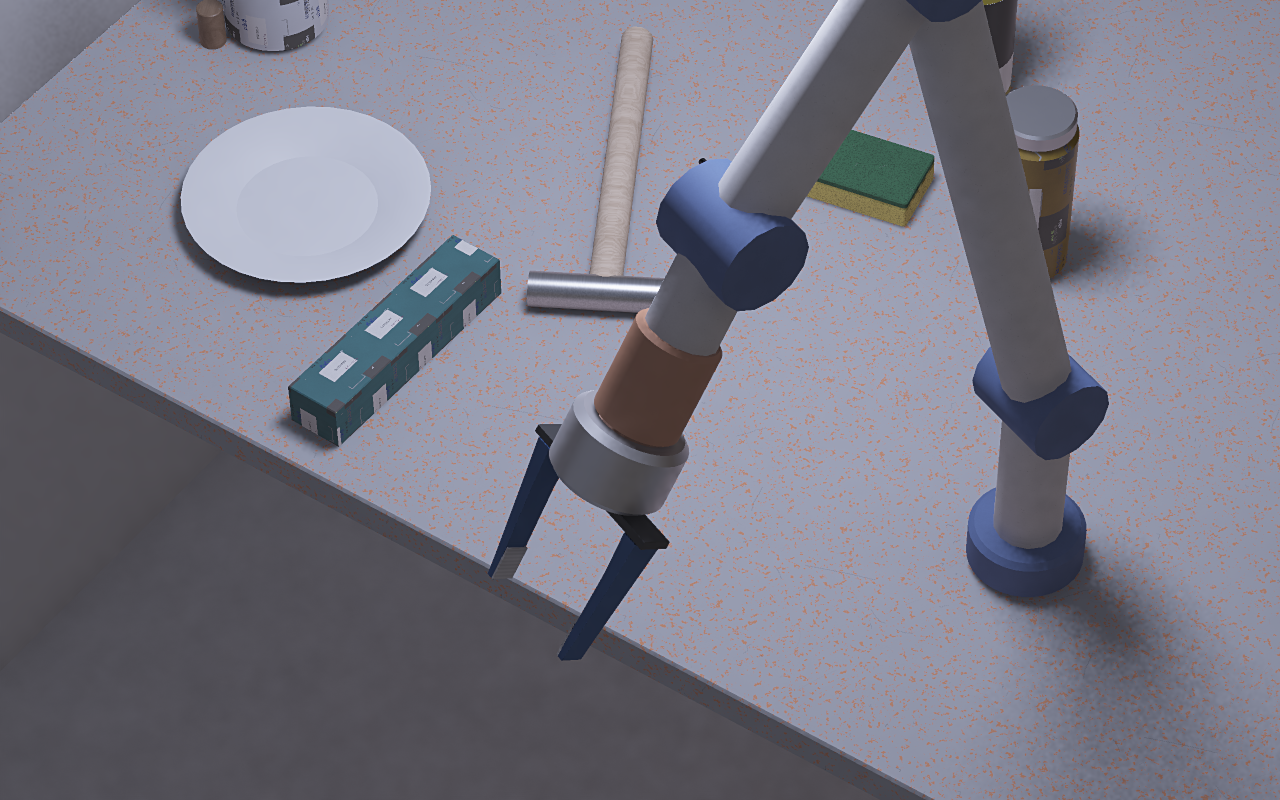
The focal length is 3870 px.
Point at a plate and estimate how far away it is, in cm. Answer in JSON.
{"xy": [305, 194], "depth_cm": 290.9}
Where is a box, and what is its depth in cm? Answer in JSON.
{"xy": [394, 340], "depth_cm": 276.2}
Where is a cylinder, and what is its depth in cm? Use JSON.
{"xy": [211, 24], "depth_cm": 300.5}
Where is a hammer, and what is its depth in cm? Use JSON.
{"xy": [612, 203], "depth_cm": 286.9}
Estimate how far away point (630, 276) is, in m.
2.820
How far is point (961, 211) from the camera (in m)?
2.353
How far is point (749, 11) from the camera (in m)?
3.048
